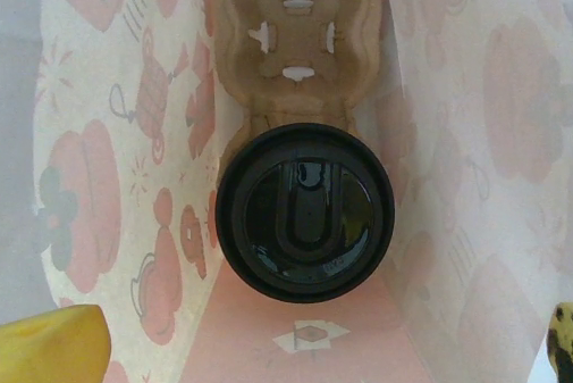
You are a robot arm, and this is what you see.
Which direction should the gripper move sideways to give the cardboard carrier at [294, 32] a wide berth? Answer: right
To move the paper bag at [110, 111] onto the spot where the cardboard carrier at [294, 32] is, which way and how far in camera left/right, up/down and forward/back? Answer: right: 57 millimeters; up: 74 millimeters; forward: 162 millimeters
